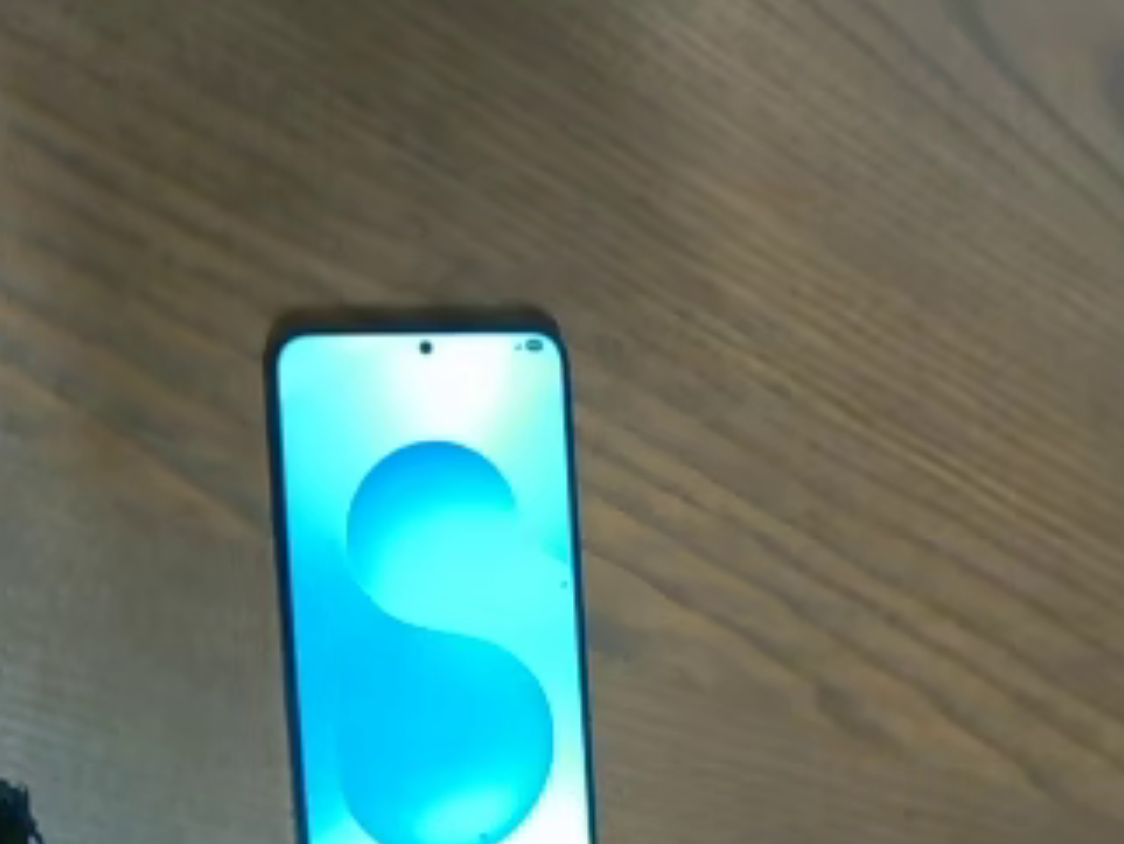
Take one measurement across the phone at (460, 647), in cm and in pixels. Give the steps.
True span ≈ 7.3 cm
Opposite edges: (289, 657), (583, 640)
Span in the image = √((583 − 289)² + (657 − 640)²) = 294 px
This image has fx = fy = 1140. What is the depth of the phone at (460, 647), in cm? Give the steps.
Distance = focal length × true span ÷ span in the image = 1140 × 7.3 ÷ 294 = 28.3 cm
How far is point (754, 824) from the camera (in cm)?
32.5
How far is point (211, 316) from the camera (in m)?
0.261
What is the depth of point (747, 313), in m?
0.324
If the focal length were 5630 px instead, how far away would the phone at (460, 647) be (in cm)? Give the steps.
Distance = focal length × true span ÷ span in the image = 5630 × 7.3 ÷ 294 = 139.8 cm
